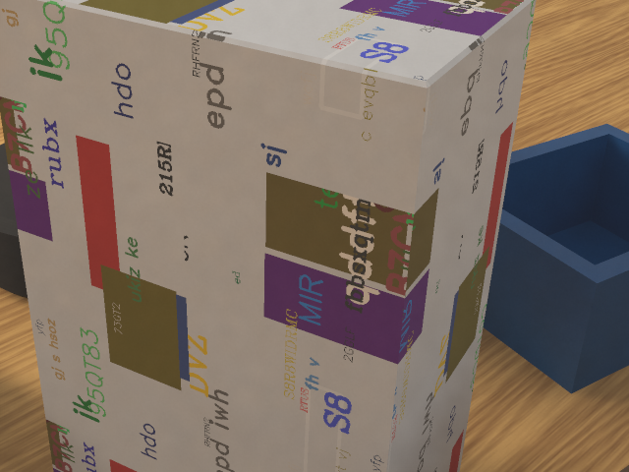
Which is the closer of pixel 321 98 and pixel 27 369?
pixel 321 98

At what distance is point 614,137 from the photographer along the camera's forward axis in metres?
0.400

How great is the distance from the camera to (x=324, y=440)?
206mm

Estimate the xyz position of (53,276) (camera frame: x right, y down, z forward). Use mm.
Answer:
(-64, 10, 227)

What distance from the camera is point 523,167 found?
14.91 inches

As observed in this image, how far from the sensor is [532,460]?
29.5 centimetres

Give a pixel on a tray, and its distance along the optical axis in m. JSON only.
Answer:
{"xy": [551, 281], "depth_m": 0.317}

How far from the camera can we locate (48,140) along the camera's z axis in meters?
0.206

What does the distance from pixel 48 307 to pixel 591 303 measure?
0.569 feet

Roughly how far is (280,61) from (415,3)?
42 millimetres

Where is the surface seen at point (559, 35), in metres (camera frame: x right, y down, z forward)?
(0.175, -0.143, 0.660)

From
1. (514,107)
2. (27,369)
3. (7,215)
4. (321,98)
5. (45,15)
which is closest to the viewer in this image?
(321,98)

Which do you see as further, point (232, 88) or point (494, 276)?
point (494, 276)

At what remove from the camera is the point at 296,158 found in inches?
6.90

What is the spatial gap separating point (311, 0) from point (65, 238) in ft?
0.264

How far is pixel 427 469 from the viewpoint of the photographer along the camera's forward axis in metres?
0.237

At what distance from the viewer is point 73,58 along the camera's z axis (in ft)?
0.628

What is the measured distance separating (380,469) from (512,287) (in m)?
0.148
